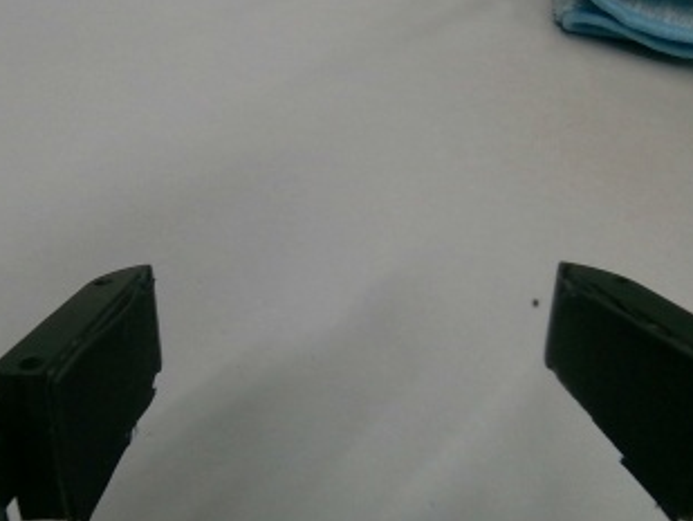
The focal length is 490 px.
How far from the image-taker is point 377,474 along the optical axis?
124 mm

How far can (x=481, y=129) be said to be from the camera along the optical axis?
0.681 ft

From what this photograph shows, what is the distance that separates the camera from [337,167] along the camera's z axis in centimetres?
18.3

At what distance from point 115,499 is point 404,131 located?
0.161m

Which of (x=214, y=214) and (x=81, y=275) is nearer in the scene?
(x=81, y=275)

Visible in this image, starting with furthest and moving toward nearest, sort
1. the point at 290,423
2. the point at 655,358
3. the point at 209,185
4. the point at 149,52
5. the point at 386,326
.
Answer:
the point at 149,52 > the point at 209,185 > the point at 386,326 > the point at 290,423 > the point at 655,358

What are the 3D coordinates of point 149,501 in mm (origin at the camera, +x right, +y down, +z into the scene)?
(-47, 57, 112)

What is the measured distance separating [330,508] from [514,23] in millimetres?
249

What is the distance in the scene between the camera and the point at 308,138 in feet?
0.620

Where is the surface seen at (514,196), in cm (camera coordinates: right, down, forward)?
(6.2, -2.4, 18.8)

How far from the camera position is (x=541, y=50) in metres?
0.249

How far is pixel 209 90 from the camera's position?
0.196 m

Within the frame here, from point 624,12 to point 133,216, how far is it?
0.247m

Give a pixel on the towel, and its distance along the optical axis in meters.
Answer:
(678, 19), 0.248 meters

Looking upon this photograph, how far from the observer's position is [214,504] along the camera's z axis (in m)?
0.114

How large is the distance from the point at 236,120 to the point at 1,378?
149mm

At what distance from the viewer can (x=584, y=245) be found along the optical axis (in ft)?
0.587

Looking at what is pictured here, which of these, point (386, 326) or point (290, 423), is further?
point (386, 326)
